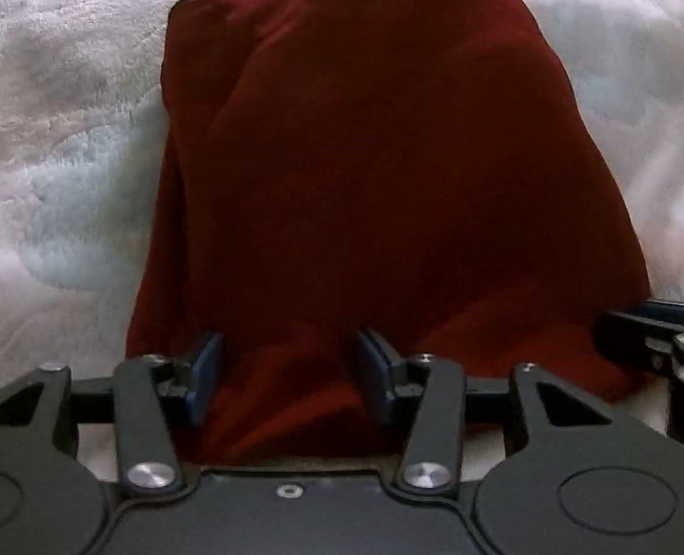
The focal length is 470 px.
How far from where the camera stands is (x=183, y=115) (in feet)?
0.620

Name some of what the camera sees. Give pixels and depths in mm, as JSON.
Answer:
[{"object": "red garment", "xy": [376, 145], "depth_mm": 177}]

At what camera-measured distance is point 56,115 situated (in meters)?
0.234

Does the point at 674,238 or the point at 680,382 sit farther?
the point at 674,238

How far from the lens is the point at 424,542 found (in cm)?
5.3

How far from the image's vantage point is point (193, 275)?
156 millimetres

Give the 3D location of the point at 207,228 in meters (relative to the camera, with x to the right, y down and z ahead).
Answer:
(-0.047, -0.017, 0.160)

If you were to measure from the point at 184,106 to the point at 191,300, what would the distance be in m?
0.094

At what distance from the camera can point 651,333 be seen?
140 mm

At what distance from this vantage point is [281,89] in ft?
0.579

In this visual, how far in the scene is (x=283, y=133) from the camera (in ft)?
0.558

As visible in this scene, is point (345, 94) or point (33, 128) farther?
point (33, 128)

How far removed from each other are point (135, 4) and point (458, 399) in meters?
0.368

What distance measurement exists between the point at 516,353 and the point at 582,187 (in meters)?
0.074

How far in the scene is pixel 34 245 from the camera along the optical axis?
7.05 inches

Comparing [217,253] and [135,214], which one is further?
[135,214]

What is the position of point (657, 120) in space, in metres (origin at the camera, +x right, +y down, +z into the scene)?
(0.207, -0.093, 0.239)

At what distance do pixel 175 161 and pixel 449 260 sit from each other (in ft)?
0.387
